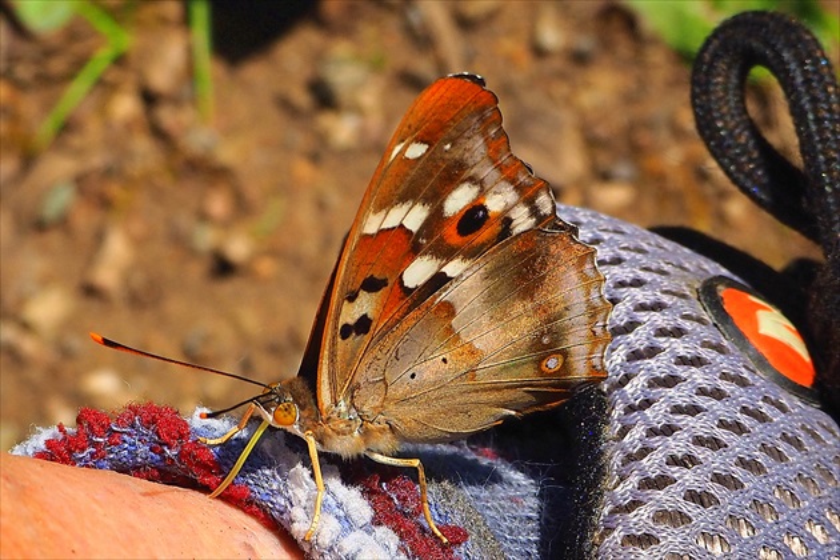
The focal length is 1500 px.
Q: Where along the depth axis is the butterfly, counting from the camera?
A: 139 mm
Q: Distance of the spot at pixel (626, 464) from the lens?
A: 128 mm
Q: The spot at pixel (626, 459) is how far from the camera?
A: 129 mm
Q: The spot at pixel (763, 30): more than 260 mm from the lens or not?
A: No
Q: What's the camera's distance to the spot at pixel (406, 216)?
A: 136 mm
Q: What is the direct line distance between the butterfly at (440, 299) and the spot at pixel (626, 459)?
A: 23 mm
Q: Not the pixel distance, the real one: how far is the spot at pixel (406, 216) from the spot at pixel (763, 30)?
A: 43 mm
